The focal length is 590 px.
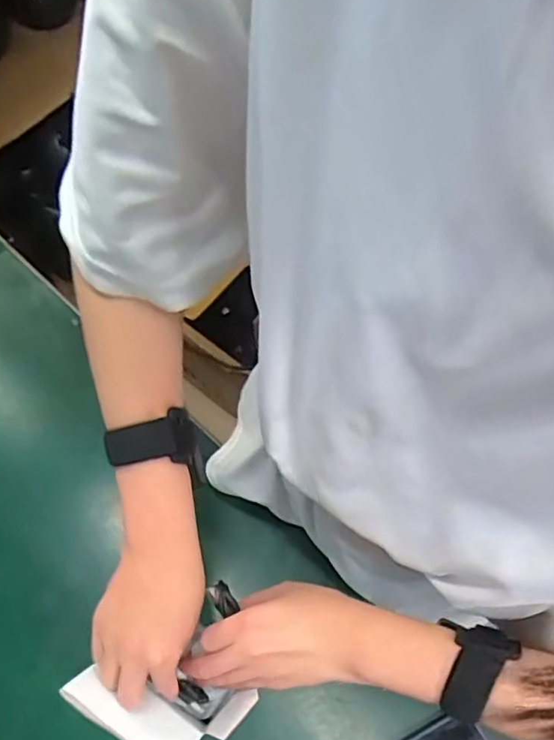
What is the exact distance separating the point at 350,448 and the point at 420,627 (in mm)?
120

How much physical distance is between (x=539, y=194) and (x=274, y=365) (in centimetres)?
15.4

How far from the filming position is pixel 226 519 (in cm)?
56.6

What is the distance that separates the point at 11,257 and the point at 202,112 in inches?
17.98

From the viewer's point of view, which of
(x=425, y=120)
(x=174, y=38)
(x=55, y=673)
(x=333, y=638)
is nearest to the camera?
(x=425, y=120)

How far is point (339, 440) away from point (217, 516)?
0.849 feet

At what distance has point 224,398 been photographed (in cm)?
127.3

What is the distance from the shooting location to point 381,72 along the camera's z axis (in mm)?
233

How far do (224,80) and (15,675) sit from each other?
0.485m

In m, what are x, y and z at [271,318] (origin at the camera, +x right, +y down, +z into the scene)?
(-0.005, -0.018, 0.324)

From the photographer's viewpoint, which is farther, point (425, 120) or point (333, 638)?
point (333, 638)

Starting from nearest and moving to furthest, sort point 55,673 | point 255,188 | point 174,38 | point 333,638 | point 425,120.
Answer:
point 425,120 → point 174,38 → point 255,188 → point 333,638 → point 55,673

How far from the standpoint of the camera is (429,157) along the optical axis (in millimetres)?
235

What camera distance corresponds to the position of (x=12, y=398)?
620 mm

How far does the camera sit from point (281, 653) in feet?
1.144

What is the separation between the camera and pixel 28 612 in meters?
0.501

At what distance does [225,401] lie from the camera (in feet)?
4.174

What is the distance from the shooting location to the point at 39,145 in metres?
1.216

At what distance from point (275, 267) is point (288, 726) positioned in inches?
16.11

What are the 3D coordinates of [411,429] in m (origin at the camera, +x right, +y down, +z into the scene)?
(0.067, 0.037, 0.315)

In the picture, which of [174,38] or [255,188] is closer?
[174,38]

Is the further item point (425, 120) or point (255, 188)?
point (255, 188)

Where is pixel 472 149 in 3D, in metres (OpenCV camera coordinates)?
(0.059, -0.060, 0.226)
